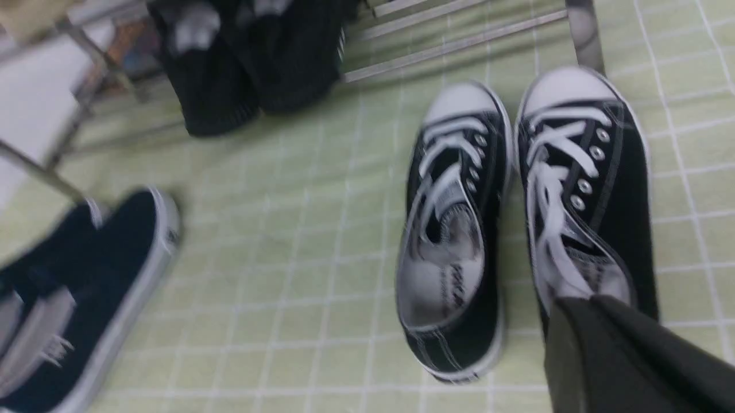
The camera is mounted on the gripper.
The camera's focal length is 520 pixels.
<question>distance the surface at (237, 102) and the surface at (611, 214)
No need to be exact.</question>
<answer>359 millimetres</answer>
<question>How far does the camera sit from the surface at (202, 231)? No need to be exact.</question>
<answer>582 millimetres</answer>
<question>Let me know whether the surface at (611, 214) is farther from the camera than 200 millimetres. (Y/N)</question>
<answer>Y</answer>
